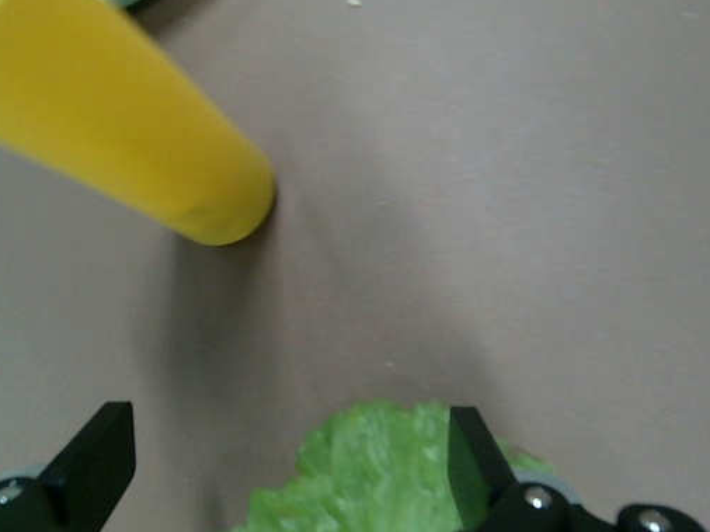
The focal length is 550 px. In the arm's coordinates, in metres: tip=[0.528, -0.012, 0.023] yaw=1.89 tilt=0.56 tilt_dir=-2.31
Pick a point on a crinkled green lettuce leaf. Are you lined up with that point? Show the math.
Crinkled green lettuce leaf: at (366, 491)
Going straight down, the gripper lands at: (324, 418)
Offset right in the image ≈ 0.016 m
Offset up in the image ≈ -0.023 m
Image right, in the arm's axes = (cos(yaw), sin(yaw)) = (cos(1.89), sin(1.89)) = (-0.314, 0.949)
Image up, in the arm's axes = (-sin(yaw), cos(yaw)) = (-0.949, -0.314)
Move = offset right × image right + offset up × image up = 0.016 × (-0.314, 0.949) + (-0.023) × (-0.949, -0.314) = (0.017, 0.022) m
Goal = tip + move = (0.528, -0.012) + (0.017, 0.022) = (0.545, 0.010) m
Length of the move = √(0.017² + 0.022²) = 0.028 m
Lined up (within 0.02 m)? 0.028 ≥ 0.02, so no
